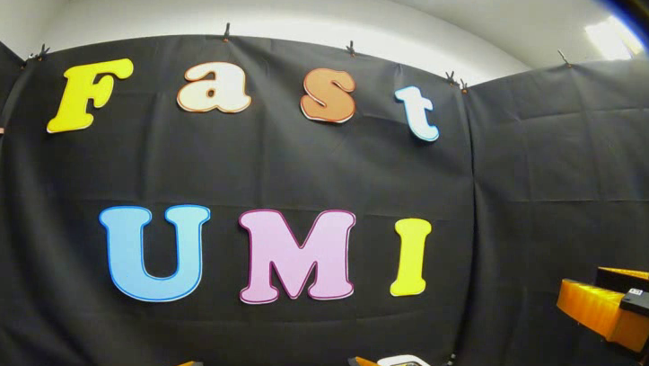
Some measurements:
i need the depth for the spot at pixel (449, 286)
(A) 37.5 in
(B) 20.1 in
A
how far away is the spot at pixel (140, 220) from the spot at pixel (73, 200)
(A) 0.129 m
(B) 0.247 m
B
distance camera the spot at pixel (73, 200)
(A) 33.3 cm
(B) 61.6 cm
B
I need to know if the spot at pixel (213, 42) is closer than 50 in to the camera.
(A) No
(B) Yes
B
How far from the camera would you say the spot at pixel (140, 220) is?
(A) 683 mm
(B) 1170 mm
A
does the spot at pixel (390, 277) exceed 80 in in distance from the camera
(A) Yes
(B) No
B
